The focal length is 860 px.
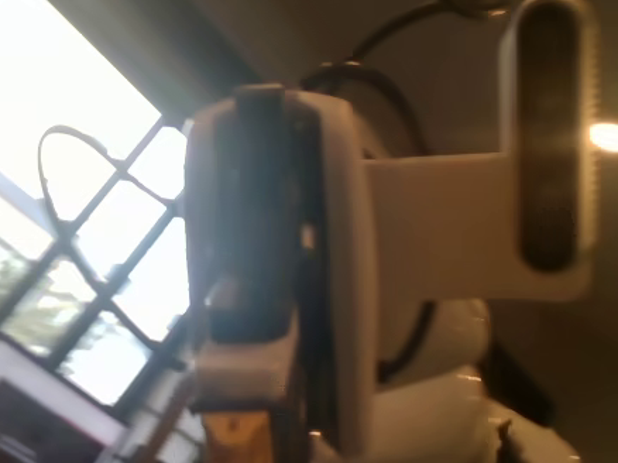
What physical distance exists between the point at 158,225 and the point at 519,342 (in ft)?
5.247

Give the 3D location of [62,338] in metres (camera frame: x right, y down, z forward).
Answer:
(-0.854, 0.370, 2.960)

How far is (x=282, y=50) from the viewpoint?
9.716 feet

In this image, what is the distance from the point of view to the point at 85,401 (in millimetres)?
2247

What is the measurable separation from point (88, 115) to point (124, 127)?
0.468 feet

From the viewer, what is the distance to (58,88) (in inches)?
115.69

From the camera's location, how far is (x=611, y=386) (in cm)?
349.5

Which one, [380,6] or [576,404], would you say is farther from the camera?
[576,404]

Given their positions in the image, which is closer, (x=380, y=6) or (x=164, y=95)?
(x=380, y=6)

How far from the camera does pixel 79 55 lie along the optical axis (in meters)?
2.971

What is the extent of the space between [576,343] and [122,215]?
1986 millimetres

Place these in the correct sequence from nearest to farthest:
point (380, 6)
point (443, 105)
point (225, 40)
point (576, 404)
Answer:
point (380, 6) < point (443, 105) < point (225, 40) < point (576, 404)

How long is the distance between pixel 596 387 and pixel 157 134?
6.554 feet

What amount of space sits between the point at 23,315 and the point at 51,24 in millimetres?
997

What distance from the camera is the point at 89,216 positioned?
10.026 ft

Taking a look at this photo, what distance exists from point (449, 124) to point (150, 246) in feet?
3.787

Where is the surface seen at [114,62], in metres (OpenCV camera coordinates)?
(-0.662, -0.576, 2.908)

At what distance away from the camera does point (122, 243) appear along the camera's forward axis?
3119 mm

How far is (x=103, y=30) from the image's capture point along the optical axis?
2866 mm

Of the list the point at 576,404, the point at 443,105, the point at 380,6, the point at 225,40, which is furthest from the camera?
the point at 576,404

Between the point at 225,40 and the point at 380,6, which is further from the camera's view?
the point at 225,40

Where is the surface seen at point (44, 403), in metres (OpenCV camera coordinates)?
(-0.675, 0.437, 2.179)

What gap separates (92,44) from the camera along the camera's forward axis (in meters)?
2.951
